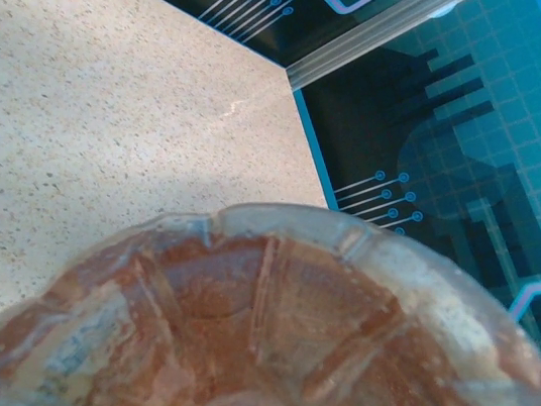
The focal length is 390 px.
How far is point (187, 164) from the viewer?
0.433 m

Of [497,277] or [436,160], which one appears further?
[436,160]

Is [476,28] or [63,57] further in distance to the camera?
[476,28]

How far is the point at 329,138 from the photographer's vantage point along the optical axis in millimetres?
786

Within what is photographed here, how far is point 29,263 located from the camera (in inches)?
10.41

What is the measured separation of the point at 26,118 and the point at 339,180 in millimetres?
577

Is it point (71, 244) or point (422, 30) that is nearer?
point (71, 244)

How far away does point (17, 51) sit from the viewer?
305 mm

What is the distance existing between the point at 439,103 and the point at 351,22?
21.2 cm

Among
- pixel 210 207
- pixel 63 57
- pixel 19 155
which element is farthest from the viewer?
pixel 210 207

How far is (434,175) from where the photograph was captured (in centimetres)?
68.0

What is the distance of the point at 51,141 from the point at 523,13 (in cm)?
69.1

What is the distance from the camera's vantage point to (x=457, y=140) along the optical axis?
66.0 cm

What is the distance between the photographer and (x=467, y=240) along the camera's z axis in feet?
2.139

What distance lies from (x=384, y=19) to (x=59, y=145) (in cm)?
60.6

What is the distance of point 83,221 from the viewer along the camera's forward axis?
307mm

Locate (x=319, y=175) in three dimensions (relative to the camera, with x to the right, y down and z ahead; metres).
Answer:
(0.094, -0.053, 0.755)

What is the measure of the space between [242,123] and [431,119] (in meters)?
0.344

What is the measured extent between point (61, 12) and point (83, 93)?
8.3 centimetres

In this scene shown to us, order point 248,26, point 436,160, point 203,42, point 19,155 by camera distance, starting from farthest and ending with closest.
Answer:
point 436,160
point 248,26
point 203,42
point 19,155

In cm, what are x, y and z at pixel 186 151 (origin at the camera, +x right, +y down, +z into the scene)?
(-9.4, -5.7, 43.7)

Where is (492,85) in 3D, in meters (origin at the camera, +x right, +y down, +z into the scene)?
(0.359, -0.190, 0.631)

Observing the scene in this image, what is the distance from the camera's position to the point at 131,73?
0.405 meters
